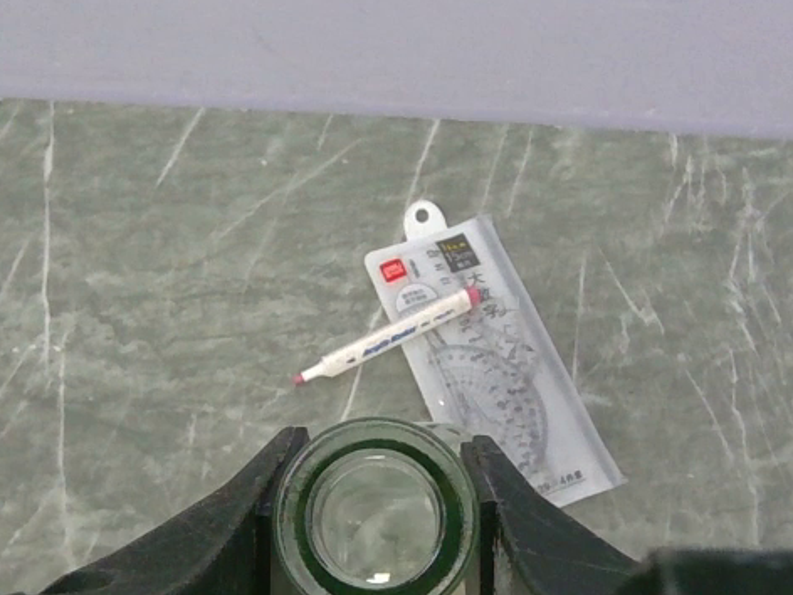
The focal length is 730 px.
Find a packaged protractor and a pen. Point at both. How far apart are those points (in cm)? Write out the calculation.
Packaged protractor: at (501, 392), depth ~ 39.6 cm
Pen: at (383, 336), depth ~ 39.5 cm
Offset in the image plane ~ 7.0 cm
Depth offset = 39.6 - 39.5 = 0.1 cm
Straight-line distance = sqrt(offset in the image plane**2 + depth offset**2) = sqrt(7.0**2 + 0.1**2) = 7.0 cm
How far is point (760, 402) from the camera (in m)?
0.41
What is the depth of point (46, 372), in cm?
37.9
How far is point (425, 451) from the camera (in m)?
0.12
